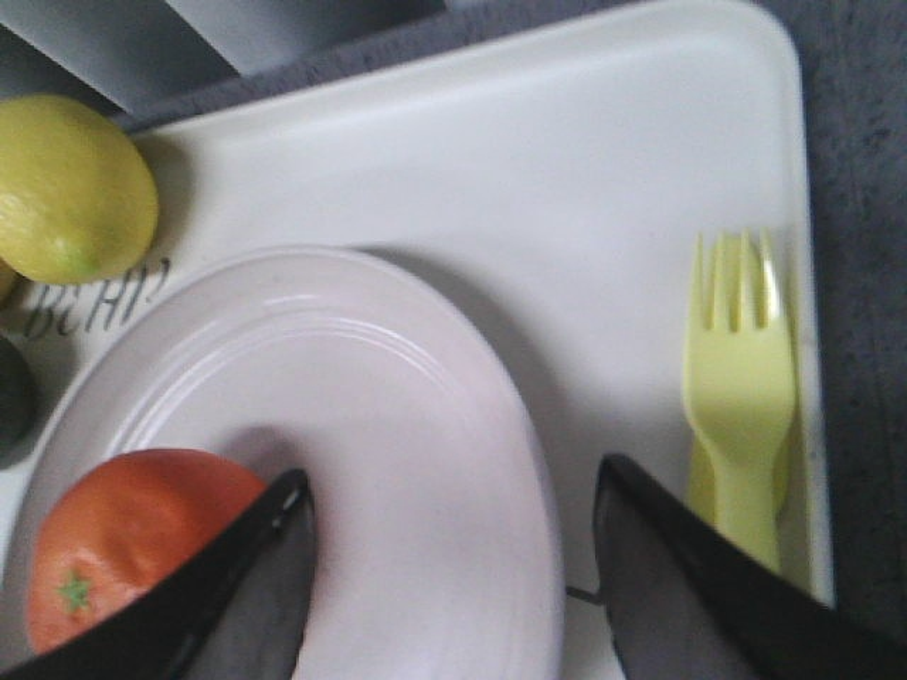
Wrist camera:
For the fingertips to be even with the plate at (316, 360), the arm must advance 113 millimetres.
Looking down the gripper's axis, the fingertips are behind the yellow lemon at (77, 183) by 148 millimetres.
In the pointing direction, the distance still to close between the jaws and the tray at (543, 170) is 120 millimetres.
The sideways and vertical offset from the gripper's axis to the yellow lemon at (77, 183) is 133 millimetres left and 31 millimetres up.
